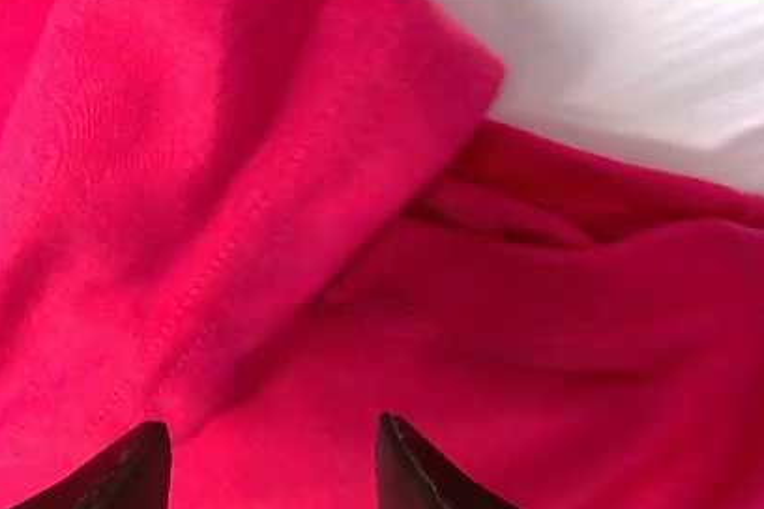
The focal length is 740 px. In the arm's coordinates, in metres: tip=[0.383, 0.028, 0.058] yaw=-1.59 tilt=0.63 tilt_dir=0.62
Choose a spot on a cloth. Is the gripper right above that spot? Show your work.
Cloth: at (92, 159)
Going straight down, the gripper lands at: (319, 382)
Error right in the picture ≈ -0.024 m
Error up in the picture ≈ 0.056 m
Picture right, in the arm's axes = (cos(yaw), sin(yaw)) = (cos(-1.59), sin(-1.59)) = (-0.019, -1.000)
Picture up, in the arm's axes = (-sin(yaw), cos(yaw)) = (1.000, -0.019)
Move = error right × picture right + error up × picture up = -0.024 × (-0.019, -1.000) + 0.056 × (1.000, -0.019) = (0.056, 0.023) m
Target = tip + move = (0.383, 0.028) + (0.056, 0.023) = (0.439, 0.051) m
Distance to move = √(0.056² + 0.023²) = 0.061 m
Lined up (within 0.02 m)? 0.061 ≥ 0.02, so no
